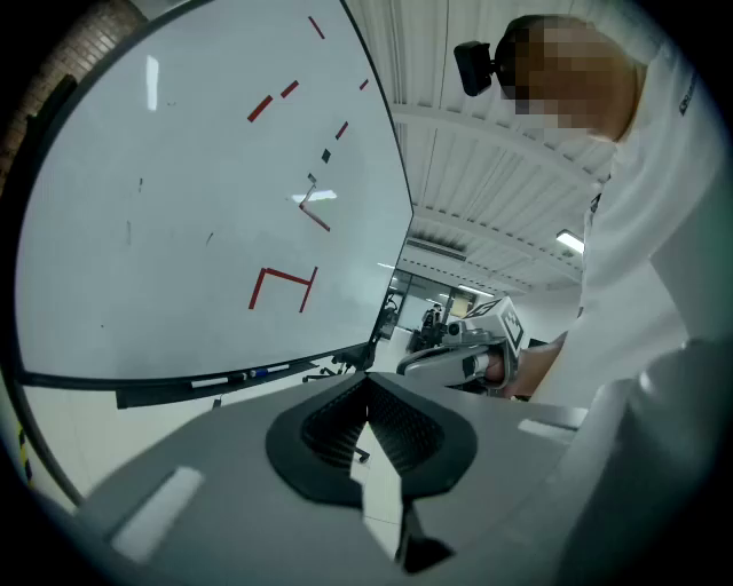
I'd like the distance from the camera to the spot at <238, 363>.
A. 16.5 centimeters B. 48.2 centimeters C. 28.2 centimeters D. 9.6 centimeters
C. 28.2 centimeters
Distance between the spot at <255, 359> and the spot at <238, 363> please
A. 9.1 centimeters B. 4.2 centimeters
B. 4.2 centimeters
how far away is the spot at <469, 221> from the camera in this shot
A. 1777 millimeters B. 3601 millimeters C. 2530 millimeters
C. 2530 millimeters
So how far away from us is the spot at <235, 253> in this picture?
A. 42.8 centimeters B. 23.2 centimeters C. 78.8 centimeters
B. 23.2 centimeters
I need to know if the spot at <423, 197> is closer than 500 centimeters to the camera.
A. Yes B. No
A. Yes
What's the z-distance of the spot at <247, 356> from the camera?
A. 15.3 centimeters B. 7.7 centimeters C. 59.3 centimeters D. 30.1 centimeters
D. 30.1 centimeters
